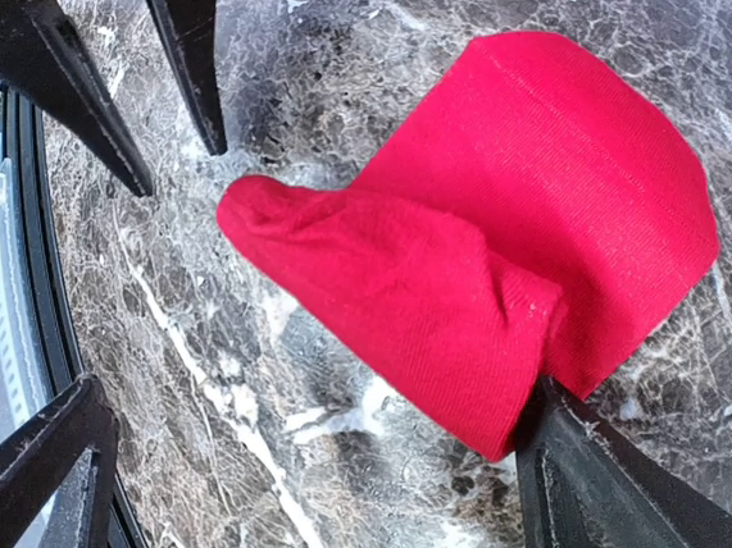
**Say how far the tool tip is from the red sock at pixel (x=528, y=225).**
Around 6.0 cm.

